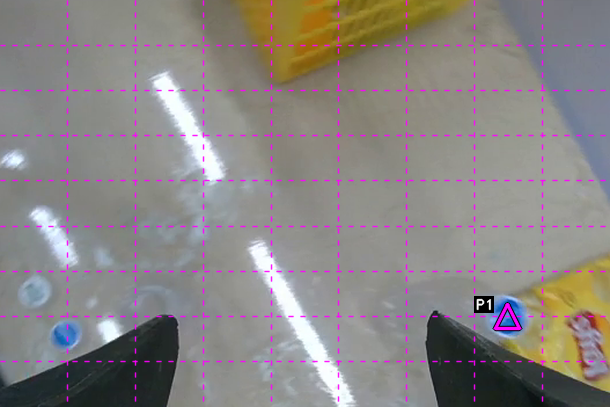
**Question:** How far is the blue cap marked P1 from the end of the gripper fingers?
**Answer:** around 8.9 inches

